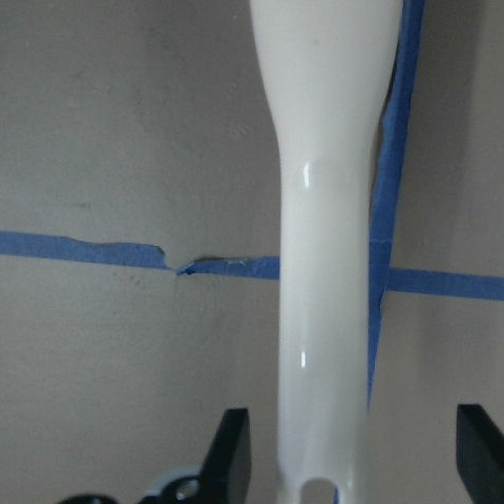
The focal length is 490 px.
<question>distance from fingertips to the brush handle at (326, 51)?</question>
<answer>11.5cm</answer>
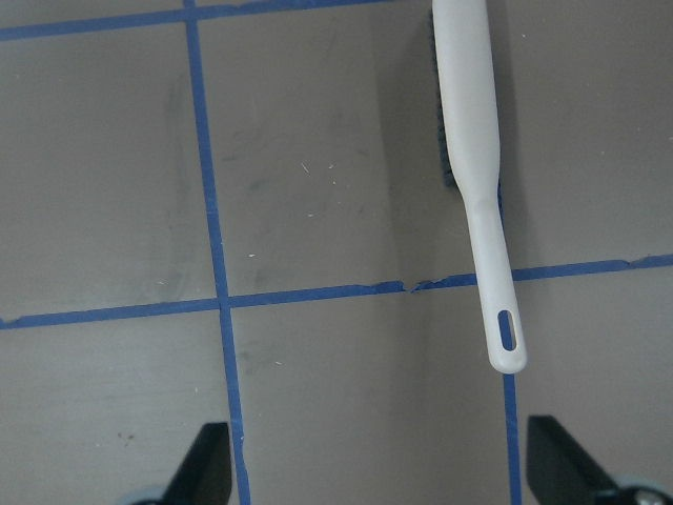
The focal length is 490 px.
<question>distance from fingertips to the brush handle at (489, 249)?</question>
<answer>21.8cm</answer>
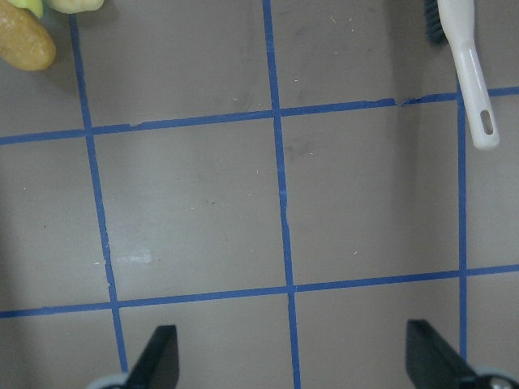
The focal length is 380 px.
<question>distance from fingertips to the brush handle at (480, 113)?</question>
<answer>36.2cm</answer>
